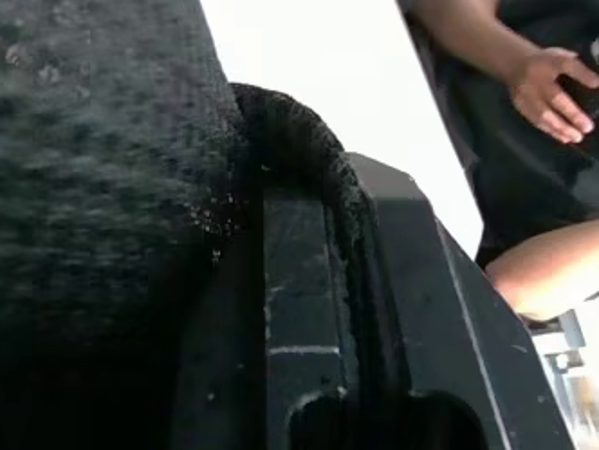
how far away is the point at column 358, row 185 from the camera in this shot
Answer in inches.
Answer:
Measured from the camera, the point at column 358, row 185 is 2.9 in away.
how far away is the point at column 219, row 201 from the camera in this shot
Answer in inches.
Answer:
Measured from the camera, the point at column 219, row 201 is 2.9 in away.
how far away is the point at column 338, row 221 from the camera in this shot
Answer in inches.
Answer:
Measured from the camera, the point at column 338, row 221 is 2.8 in away.
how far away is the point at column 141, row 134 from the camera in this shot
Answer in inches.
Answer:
Measured from the camera, the point at column 141, row 134 is 2.5 in away.
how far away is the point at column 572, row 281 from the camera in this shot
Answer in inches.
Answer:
Measured from the camera, the point at column 572, row 281 is 34.8 in away.
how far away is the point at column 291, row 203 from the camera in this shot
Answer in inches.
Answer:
Measured from the camera, the point at column 291, row 203 is 2.9 in away.
